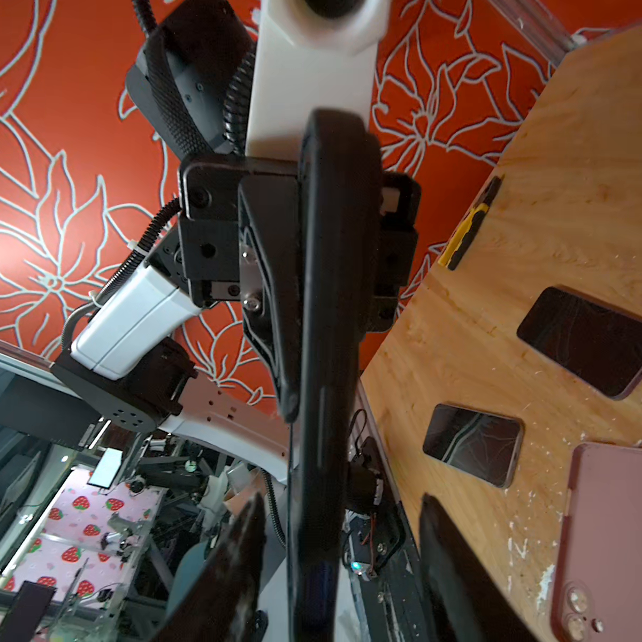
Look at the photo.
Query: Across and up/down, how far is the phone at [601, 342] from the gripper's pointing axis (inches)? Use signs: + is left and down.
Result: -10.3, 3.9
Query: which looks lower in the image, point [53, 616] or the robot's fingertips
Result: Point [53, 616].
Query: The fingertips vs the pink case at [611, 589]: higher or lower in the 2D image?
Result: Higher.
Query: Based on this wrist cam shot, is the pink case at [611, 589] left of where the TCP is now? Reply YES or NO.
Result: NO.
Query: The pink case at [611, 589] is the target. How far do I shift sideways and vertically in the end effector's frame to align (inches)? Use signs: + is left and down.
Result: -8.1, 8.2
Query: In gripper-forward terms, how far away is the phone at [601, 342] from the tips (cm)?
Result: 24.1
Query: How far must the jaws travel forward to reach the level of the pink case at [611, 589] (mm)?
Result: 89
